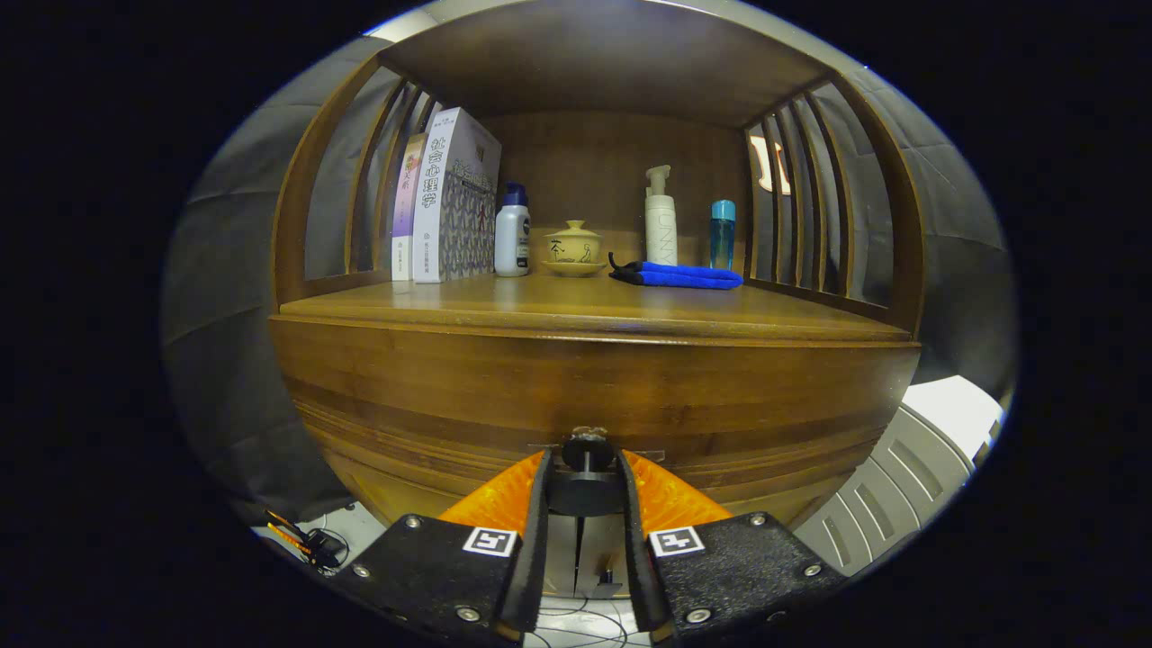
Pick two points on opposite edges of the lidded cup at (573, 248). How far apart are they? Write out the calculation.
Actual size: about 6.5 cm
Endpoints: (547, 248), (599, 248)
Apparent size = 599 - 547 = 52 px
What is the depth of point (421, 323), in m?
0.140
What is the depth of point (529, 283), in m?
0.283
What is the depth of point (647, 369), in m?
0.141
